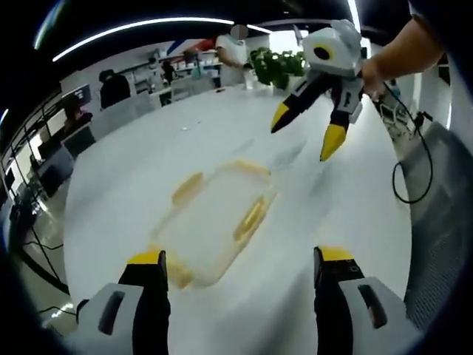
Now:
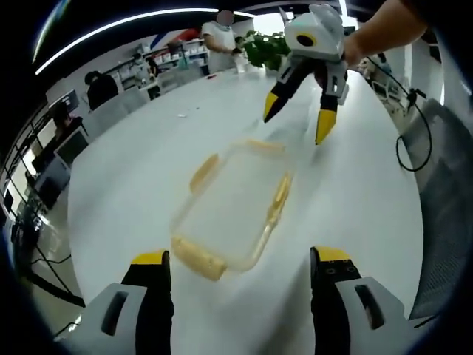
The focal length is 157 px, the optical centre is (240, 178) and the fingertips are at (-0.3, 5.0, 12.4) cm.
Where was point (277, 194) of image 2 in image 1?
[246, 217]
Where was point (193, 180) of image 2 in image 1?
[175, 194]
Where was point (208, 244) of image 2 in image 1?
[180, 256]
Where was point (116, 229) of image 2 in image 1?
[107, 228]
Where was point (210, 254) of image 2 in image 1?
[179, 265]
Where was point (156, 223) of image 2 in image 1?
[140, 229]
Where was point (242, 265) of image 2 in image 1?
[206, 280]
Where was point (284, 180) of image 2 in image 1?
[257, 204]
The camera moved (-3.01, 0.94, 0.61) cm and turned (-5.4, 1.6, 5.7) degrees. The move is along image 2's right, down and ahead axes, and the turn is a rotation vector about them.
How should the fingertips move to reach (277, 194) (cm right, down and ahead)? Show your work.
In image 1: (246, 217)
Lens distortion: small
Without the rotation = (246, 217) rotated by (5.4, -1.6, -5.7) degrees = (245, 201)
Parallax in x = 245 - 277 = -32 px
Pixels from centre = 245 - 240 = 5 px
Depth = (focal length · move right - pixels from centre · move ahead) / parallax = (157 · (-3.01) - 5 · 0.61) / (-32) = (-472.57 - 3.05) / (-32) = -475.62 / (-32) = 14.9 cm
Right of the camera = (x - centre x) · depth / focal length = (277 - 240) · 14.9 / 157 = 3.5 cm
Down from the camera = (y - centre y) · depth / focal length = (194 - 178) · 14.9 / 157 = 1.5 cm
From the fingertips = (right, down, depth) - fingertips = (3.5, 1.5, 14.9) - (-0.3, 5.0, 12.4) = (3.8, -3.5, 2.5) cm
Between the fingers? no
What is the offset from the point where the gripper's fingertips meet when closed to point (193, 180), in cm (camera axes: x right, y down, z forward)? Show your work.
In image 1: (175, 194)
Lens distortion: too large to triangulate
Estimated depth ≈ 17.9 cm
Right of the camera ≈ -5.5 cm
Down from the camera ≈ 0.3 cm
From the fingertips = (right, down, depth) - fingertips = (-5.5, 0.3, 17.9) - (-0.3, 5.0, 12.4) = (-5.2, -4.7, 5.5) cm
Between the fingers? no
